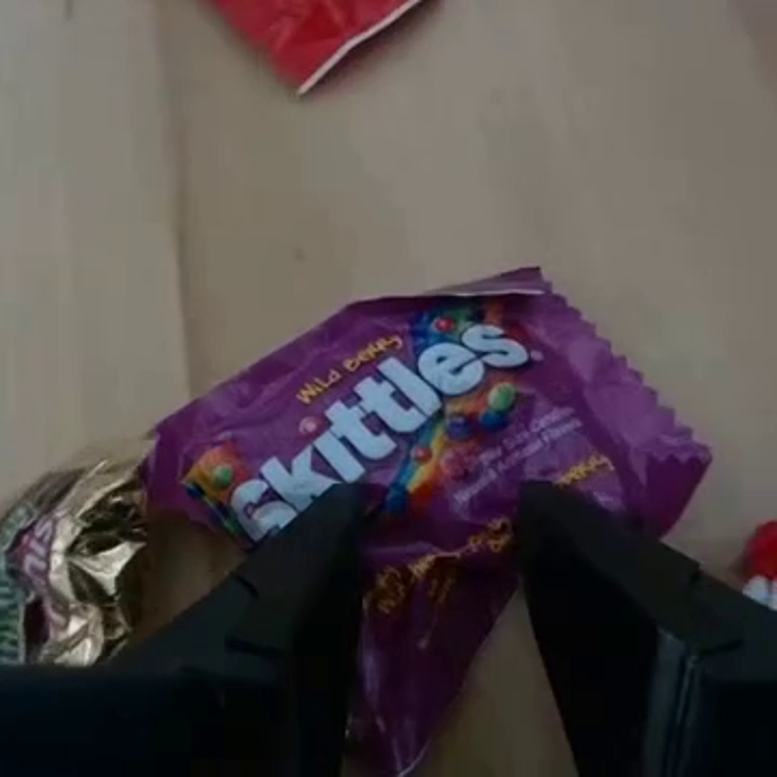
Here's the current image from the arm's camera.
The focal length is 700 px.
Question: Need the vertical delta between the gripper's pointing axis and the red packet at (307, 33) in tool coordinates.
Answer: 7.7 centimetres up

Question: How far is the red packet at (307, 33) laterally from where the fingertips are?
Answer: 2.3 centimetres to the left

Question: gripper axis vs the topmost purple packet at (456, 391): inside 3 centimetres?
Answer: Yes

Question: Along the gripper's forward direction, how far do the fingertips have left to the red packet at (307, 33)?
Answer: 6.9 centimetres

